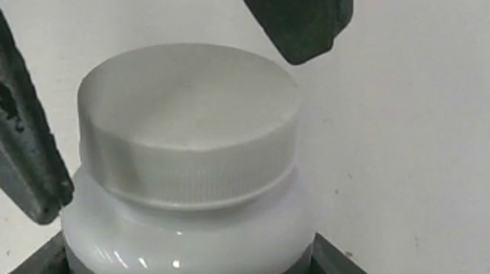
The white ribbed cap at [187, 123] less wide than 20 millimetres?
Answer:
no
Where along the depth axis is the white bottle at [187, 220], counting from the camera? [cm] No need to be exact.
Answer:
10 centimetres
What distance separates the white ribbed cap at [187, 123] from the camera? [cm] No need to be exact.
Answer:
9 centimetres
